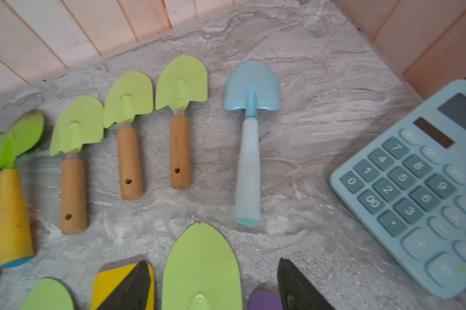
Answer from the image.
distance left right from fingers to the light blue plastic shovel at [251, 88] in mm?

Roughly 41 mm to the right.

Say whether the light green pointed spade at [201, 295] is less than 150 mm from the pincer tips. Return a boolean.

True

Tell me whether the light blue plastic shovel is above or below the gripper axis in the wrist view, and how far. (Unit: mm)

Target offset 65 mm up.

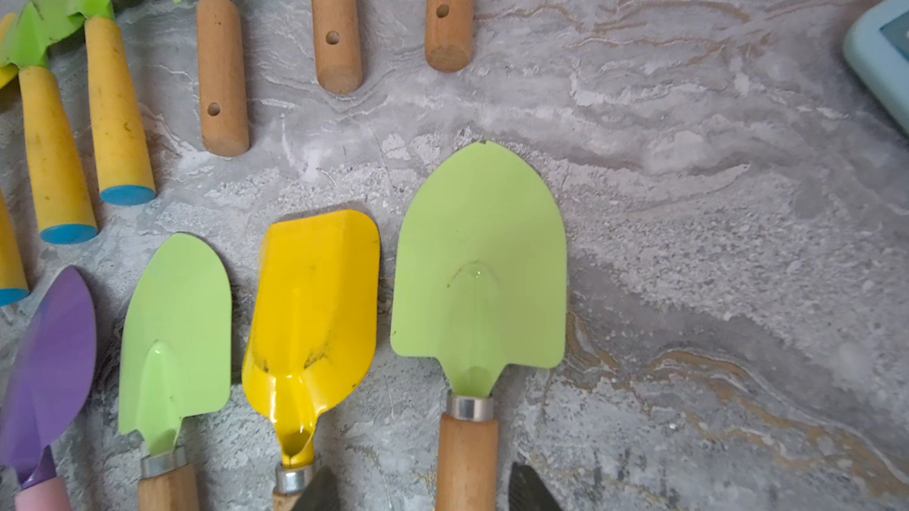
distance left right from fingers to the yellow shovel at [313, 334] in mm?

Roughly 50 mm to the left.

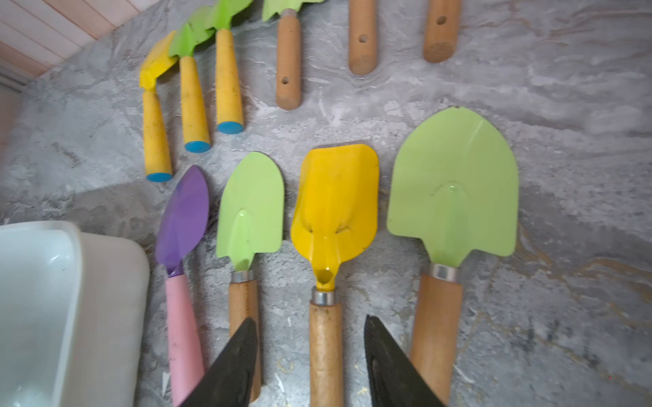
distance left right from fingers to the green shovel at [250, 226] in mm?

Roughly 56 mm to the left.

